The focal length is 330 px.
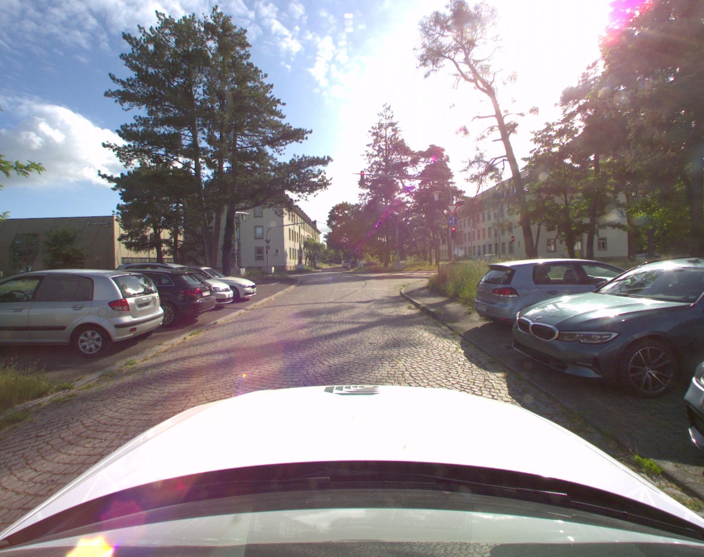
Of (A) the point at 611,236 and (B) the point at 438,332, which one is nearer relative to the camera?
(B) the point at 438,332

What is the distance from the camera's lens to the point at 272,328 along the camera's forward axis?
7860mm

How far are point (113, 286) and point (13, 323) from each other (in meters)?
1.65

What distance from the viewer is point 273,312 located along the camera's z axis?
1031 cm

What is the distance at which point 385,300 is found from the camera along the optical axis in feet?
41.7

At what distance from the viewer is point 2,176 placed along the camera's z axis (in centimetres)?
733

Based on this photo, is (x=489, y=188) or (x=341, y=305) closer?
(x=341, y=305)

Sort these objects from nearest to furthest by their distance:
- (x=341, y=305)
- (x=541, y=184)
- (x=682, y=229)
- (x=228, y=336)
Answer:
(x=228, y=336) → (x=341, y=305) → (x=682, y=229) → (x=541, y=184)

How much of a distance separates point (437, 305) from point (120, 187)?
20870 millimetres

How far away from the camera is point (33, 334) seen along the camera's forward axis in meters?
5.68

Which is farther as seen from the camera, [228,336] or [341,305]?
[341,305]

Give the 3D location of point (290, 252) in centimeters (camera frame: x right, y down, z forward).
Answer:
(-1111, -472, 5909)

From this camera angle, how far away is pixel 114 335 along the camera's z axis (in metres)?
5.73

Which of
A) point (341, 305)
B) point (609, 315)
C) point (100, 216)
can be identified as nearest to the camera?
point (609, 315)

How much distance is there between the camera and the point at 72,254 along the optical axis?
42442mm

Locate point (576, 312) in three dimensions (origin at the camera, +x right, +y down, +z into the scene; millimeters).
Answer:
(2813, 418, 4234)

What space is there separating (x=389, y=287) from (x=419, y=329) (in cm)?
1170

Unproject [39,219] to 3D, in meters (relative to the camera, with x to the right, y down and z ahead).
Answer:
(-52.18, -9.82, 54.01)

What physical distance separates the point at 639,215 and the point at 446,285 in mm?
17576

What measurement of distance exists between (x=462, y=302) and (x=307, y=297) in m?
6.74

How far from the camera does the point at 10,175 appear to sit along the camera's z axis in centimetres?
732

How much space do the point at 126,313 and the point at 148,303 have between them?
645mm

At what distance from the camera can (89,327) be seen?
225 inches
